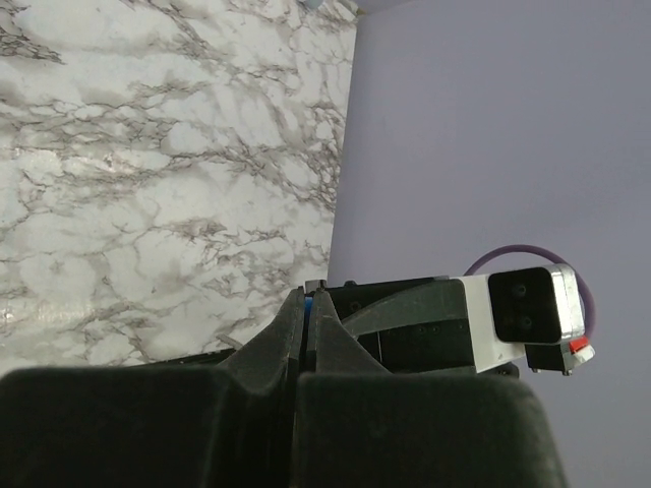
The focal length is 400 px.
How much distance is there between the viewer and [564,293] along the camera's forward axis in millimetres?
212

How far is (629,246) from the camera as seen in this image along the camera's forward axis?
0.624m

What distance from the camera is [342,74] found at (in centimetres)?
86.1

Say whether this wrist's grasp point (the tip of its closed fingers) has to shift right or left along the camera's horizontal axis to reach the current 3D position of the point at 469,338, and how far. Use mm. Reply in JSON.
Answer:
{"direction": "right", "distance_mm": 85}

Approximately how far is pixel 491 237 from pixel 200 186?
0.528 metres

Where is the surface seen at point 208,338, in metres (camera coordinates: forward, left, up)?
(0.659, 0.199, -0.148)

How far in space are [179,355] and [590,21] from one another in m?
0.868

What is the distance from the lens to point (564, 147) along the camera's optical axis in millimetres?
681

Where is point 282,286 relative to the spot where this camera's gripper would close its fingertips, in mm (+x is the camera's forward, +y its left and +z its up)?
(640, 84, -55)

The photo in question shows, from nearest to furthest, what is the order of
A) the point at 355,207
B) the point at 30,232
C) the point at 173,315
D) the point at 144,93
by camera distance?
the point at 30,232, the point at 144,93, the point at 173,315, the point at 355,207

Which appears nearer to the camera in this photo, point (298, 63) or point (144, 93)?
point (144, 93)

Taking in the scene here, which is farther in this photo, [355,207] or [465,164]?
[355,207]

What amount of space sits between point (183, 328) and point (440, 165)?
573mm

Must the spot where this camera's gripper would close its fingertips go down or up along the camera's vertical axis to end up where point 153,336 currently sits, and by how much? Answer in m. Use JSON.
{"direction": "down", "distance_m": 0.109}

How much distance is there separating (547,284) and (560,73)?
64.2 centimetres

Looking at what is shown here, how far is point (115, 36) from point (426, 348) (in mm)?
526

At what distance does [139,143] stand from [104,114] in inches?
2.14

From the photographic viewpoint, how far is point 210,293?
652mm

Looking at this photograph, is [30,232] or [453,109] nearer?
[30,232]

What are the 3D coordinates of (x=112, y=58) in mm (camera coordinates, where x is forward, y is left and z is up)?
(491, 269, 237)

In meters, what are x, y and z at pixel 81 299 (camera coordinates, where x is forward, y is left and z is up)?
(0.496, 0.310, -0.064)

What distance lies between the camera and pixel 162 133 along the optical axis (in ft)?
1.821

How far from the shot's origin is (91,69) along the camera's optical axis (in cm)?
47.4

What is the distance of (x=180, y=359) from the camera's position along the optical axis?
620mm

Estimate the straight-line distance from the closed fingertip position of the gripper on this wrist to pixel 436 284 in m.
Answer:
0.095

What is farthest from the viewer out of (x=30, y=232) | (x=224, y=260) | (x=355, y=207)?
(x=355, y=207)

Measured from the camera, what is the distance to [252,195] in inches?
27.58
